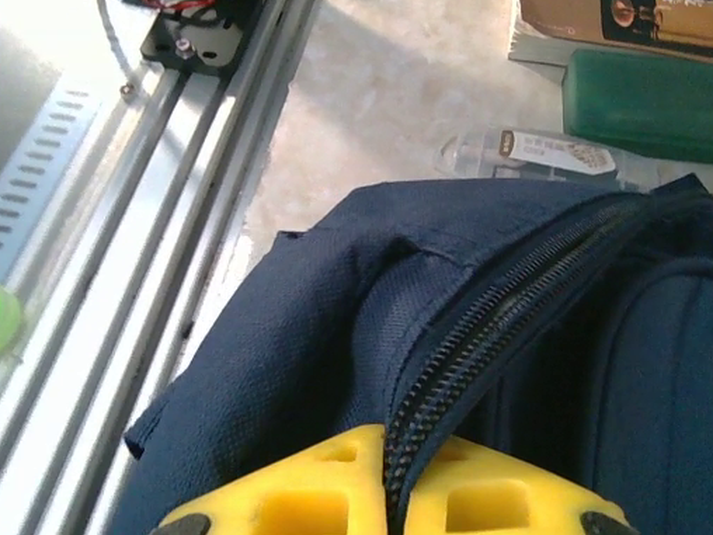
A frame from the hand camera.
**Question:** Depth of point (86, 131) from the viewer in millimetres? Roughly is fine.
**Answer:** approximately 374 millimeters

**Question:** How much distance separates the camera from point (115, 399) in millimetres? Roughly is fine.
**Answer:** approximately 301 millimeters

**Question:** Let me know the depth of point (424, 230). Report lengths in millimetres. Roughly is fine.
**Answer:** approximately 105 millimeters

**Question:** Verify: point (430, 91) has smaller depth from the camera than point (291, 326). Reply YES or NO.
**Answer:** NO

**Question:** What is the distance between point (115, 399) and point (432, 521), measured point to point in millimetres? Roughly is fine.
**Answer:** approximately 276 millimeters

